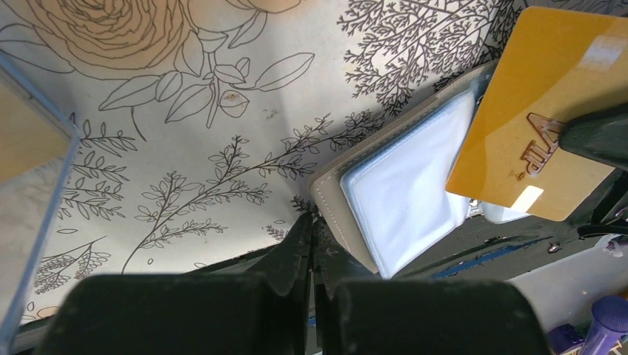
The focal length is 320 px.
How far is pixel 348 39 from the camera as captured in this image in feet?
0.326

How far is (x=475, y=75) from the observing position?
11.9cm

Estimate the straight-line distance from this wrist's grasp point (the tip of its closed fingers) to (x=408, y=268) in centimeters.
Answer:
10.1

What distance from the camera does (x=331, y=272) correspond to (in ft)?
0.263

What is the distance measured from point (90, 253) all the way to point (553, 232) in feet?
0.986

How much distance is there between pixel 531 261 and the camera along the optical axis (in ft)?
0.891

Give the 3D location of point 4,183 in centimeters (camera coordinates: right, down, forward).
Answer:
(-9.2, 0.1, 9.3)

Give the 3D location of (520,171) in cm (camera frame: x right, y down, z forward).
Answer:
(8.7, -0.4, 13.3)

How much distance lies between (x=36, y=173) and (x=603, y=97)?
0.601ft

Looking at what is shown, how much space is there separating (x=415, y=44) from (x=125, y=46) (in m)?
0.087

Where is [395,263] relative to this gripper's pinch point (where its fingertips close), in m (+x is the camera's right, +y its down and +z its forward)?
(0.043, 0.024, 0.013)

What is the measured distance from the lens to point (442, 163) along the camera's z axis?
0.446ft

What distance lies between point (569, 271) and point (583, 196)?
0.275 meters

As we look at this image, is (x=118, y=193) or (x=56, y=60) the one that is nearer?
(x=56, y=60)

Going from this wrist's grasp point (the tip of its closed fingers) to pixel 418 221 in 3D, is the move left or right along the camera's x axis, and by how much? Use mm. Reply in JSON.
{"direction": "right", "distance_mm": 51}

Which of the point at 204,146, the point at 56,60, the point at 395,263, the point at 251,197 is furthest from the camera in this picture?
the point at 395,263

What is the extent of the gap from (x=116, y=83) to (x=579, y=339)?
28.81 inches

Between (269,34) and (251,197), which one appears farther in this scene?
(251,197)

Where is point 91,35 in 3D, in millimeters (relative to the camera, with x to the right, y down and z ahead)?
(-56, -36, 78)

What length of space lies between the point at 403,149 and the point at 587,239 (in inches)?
10.57

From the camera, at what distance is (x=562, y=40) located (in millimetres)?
101

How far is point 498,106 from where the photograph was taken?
12.1cm

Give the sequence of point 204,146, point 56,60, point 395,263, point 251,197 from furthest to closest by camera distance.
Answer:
point 395,263, point 251,197, point 204,146, point 56,60

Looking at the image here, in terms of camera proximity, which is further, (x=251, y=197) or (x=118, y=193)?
(x=251, y=197)

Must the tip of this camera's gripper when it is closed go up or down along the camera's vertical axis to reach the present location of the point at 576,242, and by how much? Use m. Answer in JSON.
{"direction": "down", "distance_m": 0.036}

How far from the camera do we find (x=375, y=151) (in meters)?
0.119

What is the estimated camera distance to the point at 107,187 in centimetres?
10.7
